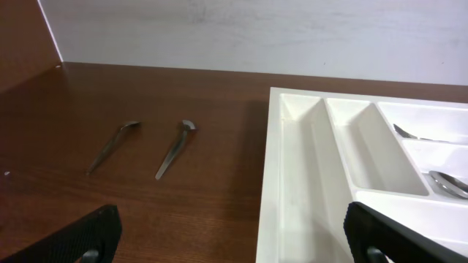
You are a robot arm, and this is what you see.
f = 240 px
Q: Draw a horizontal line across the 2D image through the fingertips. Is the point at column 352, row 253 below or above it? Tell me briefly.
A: In the 2D image, the point at column 352, row 253 is below the fingertips.
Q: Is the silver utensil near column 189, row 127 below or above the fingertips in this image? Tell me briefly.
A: The silver utensil near column 189, row 127 appears above the fingertips in the image.
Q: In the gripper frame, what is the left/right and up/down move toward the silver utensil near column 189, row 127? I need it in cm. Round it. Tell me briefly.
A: You'd move 8 cm left and 10 cm down.
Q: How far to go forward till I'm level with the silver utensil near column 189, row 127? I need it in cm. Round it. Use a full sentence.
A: Along the gripper's pointing direction, the silver utensil near column 189, row 127 lies ahead of the fingertips by 30 cm.
